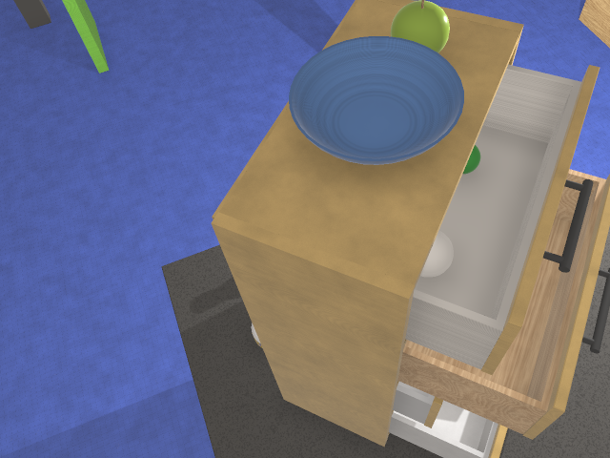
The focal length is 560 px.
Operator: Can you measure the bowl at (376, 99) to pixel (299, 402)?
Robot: ~618 mm
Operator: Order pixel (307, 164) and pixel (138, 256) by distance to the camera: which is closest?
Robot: pixel (307, 164)
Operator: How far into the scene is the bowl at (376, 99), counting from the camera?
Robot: ~612 mm
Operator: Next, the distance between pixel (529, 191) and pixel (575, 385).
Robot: ~511 mm
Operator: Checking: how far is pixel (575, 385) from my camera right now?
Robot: ~1031 mm
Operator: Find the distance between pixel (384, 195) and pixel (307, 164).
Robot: ~87 mm
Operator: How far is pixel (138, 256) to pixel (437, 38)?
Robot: ~1760 mm
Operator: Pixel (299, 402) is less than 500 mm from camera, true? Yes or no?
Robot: no
